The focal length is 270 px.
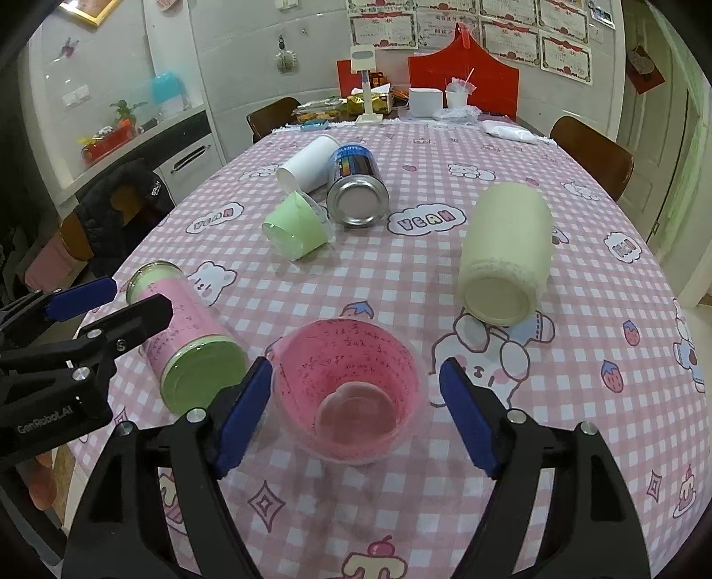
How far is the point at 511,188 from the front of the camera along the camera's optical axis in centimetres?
18.8

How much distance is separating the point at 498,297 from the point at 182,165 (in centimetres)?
144.3

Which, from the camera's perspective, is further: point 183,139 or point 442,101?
point 183,139

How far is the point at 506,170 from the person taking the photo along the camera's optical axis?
1.273 ft

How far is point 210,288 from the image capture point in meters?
0.257

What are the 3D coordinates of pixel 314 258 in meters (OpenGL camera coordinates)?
(-0.040, 0.032, -0.270)

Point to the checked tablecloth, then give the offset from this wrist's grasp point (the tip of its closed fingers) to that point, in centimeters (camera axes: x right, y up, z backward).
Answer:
(445, 276), offset (8.0, 4.9, -10.7)

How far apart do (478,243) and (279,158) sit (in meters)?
0.470

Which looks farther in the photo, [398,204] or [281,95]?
[281,95]

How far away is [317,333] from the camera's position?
0.423 ft

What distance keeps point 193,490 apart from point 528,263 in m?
0.193

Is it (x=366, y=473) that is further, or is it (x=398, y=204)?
(x=398, y=204)

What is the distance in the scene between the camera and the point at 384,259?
0.259 metres

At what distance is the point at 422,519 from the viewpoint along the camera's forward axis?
0.365ft

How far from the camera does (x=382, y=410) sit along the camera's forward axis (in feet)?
0.520

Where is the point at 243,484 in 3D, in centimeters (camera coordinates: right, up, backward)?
(-7.0, -12.3, -13.1)

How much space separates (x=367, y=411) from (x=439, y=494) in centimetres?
7.1

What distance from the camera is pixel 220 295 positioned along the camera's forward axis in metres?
0.249

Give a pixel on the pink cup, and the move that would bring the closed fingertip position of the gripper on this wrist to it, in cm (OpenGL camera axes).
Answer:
[348, 389], offset (-0.5, -2.5, -3.6)
